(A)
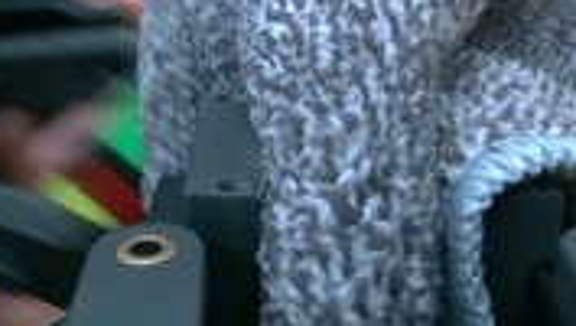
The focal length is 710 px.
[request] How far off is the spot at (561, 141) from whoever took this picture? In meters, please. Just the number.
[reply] 0.084
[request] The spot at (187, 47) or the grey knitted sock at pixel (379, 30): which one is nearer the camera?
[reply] grey knitted sock at pixel (379, 30)
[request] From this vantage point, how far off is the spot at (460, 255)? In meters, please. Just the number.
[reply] 0.081
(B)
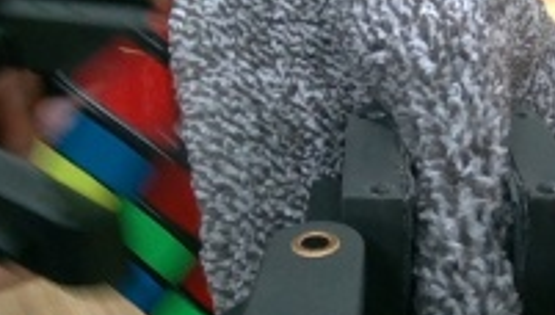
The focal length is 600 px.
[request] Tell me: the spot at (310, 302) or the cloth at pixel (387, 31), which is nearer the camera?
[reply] spot at (310, 302)
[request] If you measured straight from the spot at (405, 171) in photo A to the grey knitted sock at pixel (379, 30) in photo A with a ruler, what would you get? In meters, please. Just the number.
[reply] 0.017
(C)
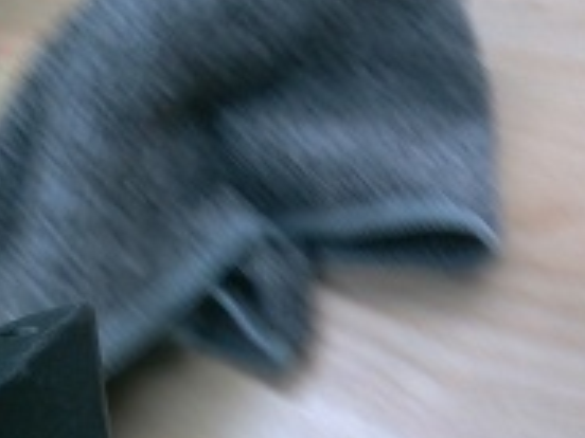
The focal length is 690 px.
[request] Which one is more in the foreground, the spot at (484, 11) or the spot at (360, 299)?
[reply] spot at (360, 299)
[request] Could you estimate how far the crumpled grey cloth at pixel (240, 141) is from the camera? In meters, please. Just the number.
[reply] 0.186
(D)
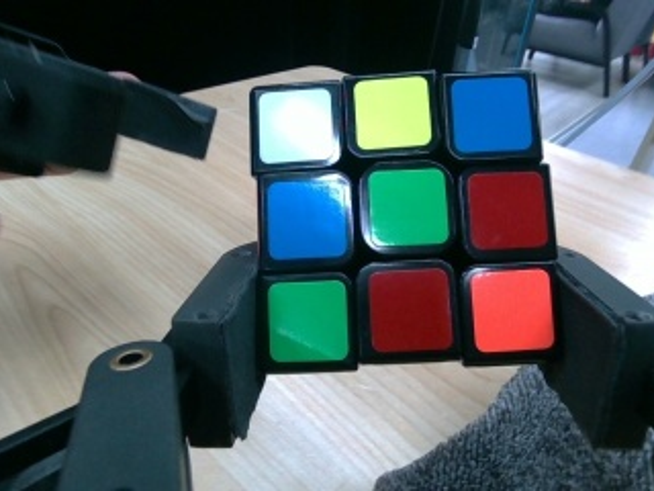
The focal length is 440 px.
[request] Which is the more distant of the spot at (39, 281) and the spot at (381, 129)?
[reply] spot at (39, 281)
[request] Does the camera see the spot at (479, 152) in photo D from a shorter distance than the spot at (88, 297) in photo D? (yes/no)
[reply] Yes.
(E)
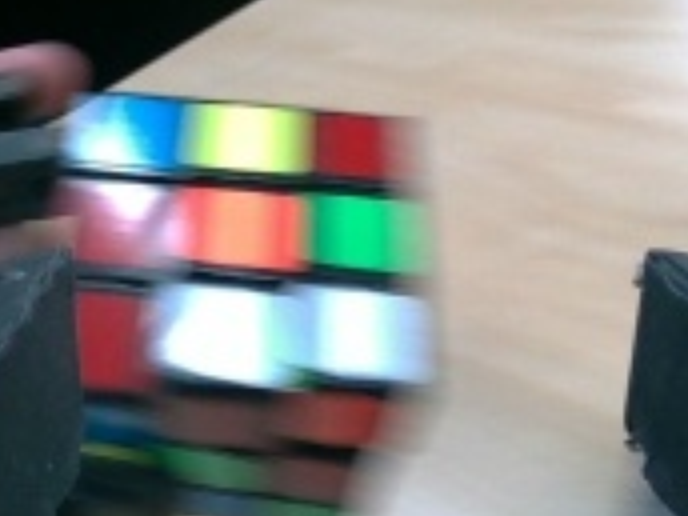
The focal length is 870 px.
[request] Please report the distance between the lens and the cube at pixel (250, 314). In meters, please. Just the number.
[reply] 0.144
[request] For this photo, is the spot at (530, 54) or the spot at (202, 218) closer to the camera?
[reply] spot at (202, 218)
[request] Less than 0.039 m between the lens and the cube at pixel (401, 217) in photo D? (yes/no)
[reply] No.
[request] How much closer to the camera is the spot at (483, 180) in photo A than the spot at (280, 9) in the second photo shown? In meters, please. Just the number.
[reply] 0.024
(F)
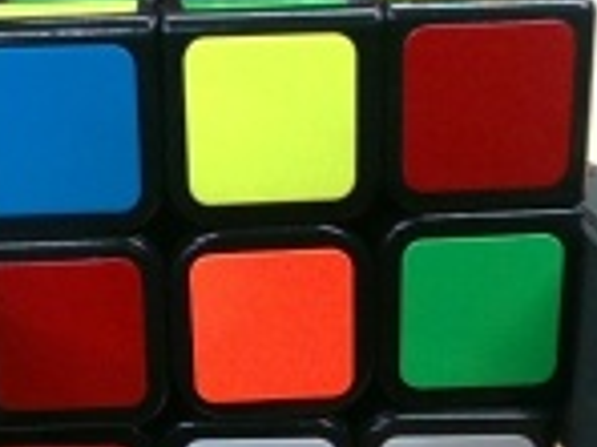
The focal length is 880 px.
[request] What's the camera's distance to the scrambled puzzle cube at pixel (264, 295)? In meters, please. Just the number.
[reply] 0.084
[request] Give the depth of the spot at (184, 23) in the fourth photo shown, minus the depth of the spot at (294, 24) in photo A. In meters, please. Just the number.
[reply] 1.018
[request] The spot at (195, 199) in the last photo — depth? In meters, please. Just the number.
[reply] 0.081
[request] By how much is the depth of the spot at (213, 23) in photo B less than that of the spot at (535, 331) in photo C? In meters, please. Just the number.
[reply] 0.056
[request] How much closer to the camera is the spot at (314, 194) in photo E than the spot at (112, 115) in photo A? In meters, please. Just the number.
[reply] 0.053
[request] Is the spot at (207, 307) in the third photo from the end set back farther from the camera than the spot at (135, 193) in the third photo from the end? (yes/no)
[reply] No.
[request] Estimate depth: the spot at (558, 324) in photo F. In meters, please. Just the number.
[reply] 0.089
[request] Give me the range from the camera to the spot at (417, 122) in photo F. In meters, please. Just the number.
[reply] 0.081
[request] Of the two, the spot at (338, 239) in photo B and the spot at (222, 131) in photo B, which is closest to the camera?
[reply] spot at (338, 239) in photo B
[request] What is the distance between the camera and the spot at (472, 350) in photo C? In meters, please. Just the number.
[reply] 0.166
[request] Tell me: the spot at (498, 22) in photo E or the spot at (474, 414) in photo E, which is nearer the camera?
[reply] spot at (474, 414) in photo E
